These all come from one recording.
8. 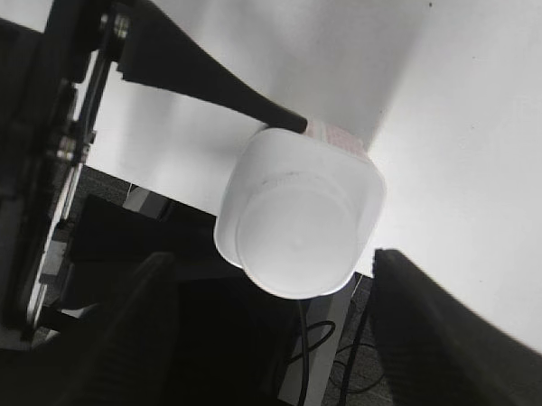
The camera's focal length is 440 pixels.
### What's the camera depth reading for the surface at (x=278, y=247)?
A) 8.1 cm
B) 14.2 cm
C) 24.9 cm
B) 14.2 cm

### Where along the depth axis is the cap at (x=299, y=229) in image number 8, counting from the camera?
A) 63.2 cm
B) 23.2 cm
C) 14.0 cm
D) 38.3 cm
C) 14.0 cm

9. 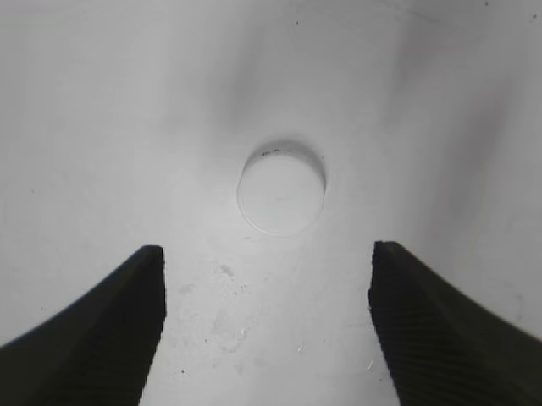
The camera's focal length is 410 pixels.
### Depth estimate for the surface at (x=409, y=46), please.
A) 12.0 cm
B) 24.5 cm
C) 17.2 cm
C) 17.2 cm

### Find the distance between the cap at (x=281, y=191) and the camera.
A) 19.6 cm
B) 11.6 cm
A) 19.6 cm

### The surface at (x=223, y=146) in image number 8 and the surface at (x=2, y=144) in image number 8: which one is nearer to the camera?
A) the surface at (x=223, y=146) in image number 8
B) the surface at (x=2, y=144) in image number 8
B) the surface at (x=2, y=144) in image number 8

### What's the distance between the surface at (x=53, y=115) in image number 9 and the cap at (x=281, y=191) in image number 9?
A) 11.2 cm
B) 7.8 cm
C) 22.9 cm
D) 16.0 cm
A) 11.2 cm

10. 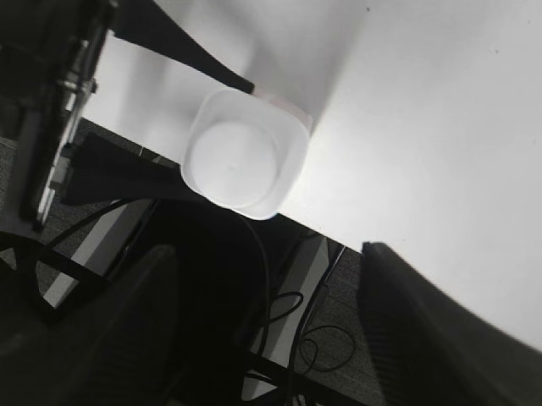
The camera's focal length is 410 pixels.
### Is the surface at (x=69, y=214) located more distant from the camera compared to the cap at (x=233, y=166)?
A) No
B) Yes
B) Yes

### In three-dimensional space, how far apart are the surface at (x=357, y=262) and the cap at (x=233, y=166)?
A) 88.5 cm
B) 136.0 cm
A) 88.5 cm

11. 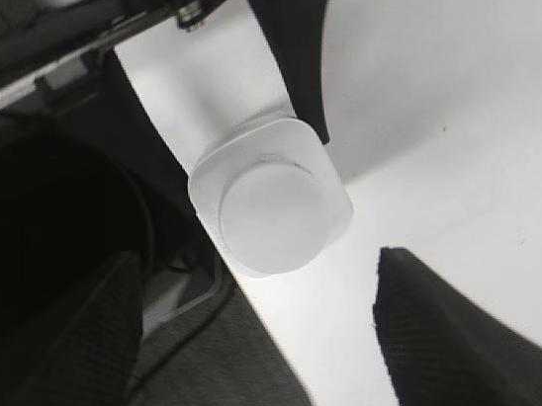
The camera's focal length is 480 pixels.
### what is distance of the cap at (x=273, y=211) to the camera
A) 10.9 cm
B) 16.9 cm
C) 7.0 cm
B) 16.9 cm

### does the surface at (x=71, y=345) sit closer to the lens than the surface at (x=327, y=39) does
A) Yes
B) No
A) Yes

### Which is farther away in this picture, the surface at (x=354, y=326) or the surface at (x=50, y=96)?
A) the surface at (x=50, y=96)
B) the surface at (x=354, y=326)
B) the surface at (x=354, y=326)

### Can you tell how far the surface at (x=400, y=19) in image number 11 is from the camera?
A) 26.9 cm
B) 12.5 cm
A) 26.9 cm

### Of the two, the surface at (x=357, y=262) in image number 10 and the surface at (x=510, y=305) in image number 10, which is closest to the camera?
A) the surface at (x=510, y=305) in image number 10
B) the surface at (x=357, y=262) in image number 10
A) the surface at (x=510, y=305) in image number 10

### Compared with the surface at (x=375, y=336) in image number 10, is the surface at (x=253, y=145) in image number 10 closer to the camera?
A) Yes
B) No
B) No

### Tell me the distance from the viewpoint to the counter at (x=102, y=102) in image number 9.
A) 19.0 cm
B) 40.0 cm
A) 19.0 cm

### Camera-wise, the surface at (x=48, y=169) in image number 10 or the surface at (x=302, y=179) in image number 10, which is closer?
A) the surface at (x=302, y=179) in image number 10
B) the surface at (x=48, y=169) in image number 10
B) the surface at (x=48, y=169) in image number 10

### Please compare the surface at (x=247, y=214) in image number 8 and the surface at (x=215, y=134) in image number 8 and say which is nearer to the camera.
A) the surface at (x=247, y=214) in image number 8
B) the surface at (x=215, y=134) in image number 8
A) the surface at (x=247, y=214) in image number 8

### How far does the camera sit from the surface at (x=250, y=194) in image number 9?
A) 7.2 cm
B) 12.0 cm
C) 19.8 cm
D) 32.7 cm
C) 19.8 cm

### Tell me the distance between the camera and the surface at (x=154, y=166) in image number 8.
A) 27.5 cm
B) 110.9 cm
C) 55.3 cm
A) 27.5 cm

